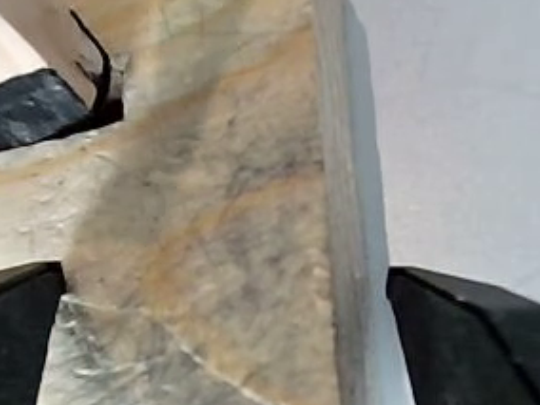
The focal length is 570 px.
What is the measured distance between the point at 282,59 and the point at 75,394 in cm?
6.8

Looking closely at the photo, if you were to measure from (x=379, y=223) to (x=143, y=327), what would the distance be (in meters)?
0.06

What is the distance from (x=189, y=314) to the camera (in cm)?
8.9

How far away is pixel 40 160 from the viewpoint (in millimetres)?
112

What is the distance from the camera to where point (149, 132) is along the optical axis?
106 mm

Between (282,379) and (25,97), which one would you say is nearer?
(282,379)

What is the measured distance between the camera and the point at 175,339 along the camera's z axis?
0.09 m

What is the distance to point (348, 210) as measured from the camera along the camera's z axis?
0.11m

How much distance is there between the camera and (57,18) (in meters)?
0.11

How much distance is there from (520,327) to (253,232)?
0.131 ft

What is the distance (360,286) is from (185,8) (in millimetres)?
65

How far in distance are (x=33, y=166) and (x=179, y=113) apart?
0.03 m

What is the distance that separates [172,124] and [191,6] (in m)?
0.03

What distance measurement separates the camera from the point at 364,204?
124mm

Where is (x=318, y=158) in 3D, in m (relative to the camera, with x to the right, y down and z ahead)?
(0.008, -0.007, 0.094)

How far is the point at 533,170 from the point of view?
11.6cm

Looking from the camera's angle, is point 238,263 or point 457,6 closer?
point 238,263

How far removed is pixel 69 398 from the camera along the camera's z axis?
0.09m

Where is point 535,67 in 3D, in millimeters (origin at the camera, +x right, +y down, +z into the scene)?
(53, -27, 124)

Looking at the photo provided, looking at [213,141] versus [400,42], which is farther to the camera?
[400,42]

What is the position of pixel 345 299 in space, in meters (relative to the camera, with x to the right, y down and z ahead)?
(0.012, 0.015, 0.091)
